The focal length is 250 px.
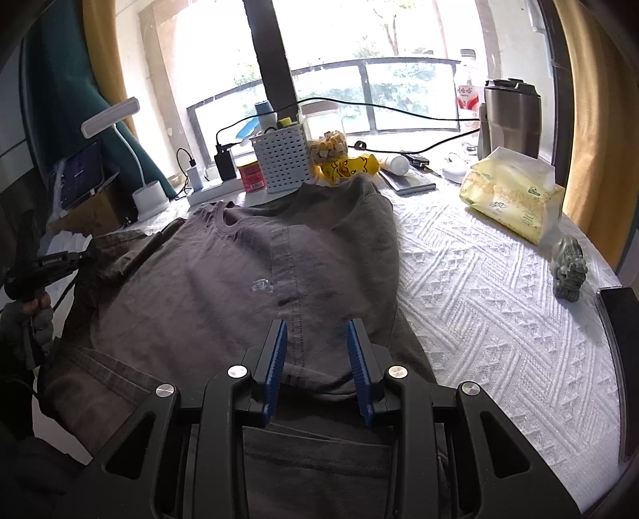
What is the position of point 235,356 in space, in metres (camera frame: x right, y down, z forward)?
(-0.062, 0.073, 0.172)

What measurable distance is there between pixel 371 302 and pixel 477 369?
92 mm

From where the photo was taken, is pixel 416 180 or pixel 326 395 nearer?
pixel 326 395

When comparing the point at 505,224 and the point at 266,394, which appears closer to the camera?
the point at 266,394

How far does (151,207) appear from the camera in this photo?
558 millimetres

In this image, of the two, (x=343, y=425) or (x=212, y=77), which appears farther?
(x=212, y=77)

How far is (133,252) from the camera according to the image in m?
0.34

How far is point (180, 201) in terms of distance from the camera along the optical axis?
573mm

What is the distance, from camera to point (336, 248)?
9.35 inches

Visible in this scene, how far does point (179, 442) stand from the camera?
0.05 m

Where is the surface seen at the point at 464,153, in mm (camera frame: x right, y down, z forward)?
(280, -204, 373)

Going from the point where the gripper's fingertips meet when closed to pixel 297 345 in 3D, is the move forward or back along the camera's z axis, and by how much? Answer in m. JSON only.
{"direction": "forward", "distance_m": 0.038}

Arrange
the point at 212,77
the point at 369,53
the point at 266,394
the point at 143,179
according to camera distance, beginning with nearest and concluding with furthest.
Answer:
the point at 266,394 → the point at 143,179 → the point at 369,53 → the point at 212,77

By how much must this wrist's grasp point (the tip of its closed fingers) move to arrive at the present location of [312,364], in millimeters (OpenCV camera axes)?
(-4, 31, 23)

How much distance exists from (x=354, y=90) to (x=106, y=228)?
1.83 metres

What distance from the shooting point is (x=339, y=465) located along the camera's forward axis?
9.7 centimetres

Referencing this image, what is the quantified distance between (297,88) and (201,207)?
1.70m

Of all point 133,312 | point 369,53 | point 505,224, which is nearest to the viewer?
point 505,224

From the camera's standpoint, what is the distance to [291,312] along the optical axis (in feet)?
0.64

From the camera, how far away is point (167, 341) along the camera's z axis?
198 millimetres

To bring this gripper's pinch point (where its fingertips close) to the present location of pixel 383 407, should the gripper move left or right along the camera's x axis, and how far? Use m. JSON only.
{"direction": "right", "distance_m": 0.020}

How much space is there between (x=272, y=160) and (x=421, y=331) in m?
0.36

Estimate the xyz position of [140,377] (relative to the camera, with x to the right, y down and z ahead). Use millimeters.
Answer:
(-163, 107, 167)

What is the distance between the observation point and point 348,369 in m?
0.14

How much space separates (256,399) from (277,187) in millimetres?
412

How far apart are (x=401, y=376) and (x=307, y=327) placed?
0.11 metres

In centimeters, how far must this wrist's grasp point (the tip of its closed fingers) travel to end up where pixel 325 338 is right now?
4.1
